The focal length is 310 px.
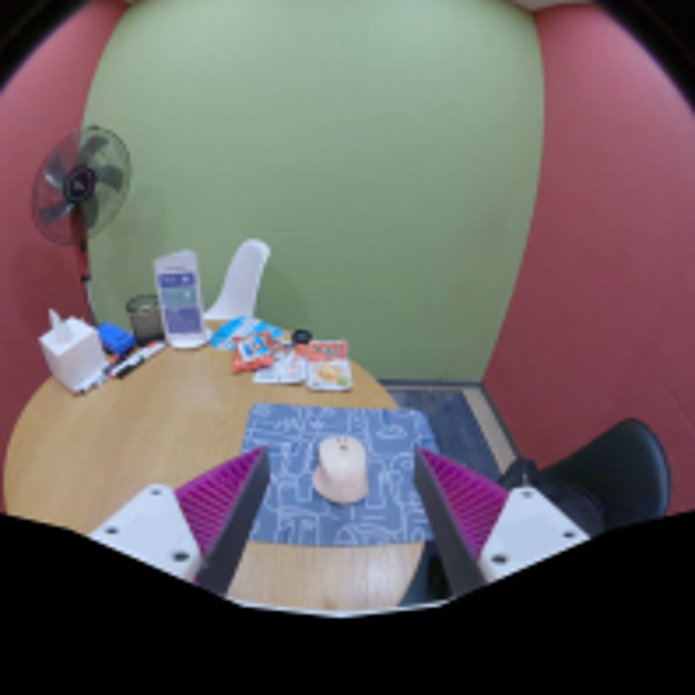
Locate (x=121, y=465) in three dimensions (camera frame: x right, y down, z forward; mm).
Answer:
(-336, 179, 337)

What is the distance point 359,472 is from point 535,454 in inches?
49.81

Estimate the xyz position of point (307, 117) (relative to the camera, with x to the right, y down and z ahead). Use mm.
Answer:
(-159, -934, 982)

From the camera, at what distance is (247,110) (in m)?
0.932

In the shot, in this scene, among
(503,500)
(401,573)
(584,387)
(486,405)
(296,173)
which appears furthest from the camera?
(486,405)

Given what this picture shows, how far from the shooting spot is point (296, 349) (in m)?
0.647

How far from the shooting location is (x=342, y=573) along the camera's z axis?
279 mm

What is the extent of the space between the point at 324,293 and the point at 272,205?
1.575ft

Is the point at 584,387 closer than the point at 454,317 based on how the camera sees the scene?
Yes

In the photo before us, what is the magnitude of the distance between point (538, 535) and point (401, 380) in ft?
5.655

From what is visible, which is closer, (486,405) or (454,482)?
(454,482)

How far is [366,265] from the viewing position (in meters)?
1.370

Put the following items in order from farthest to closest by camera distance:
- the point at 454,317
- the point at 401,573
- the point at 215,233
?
the point at 454,317 → the point at 215,233 → the point at 401,573

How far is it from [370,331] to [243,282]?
2.401ft

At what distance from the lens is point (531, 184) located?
1153 mm

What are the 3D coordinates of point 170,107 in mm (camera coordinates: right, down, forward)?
(-782, -1062, 844)

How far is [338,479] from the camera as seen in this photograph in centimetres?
35.9

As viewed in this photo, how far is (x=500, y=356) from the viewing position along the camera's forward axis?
160.5 cm

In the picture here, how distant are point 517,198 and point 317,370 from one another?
1.321 meters

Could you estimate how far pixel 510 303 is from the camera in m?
1.510

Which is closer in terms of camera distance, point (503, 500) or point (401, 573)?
point (503, 500)

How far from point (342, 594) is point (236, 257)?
1.173 meters

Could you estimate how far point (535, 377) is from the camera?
1.278 m
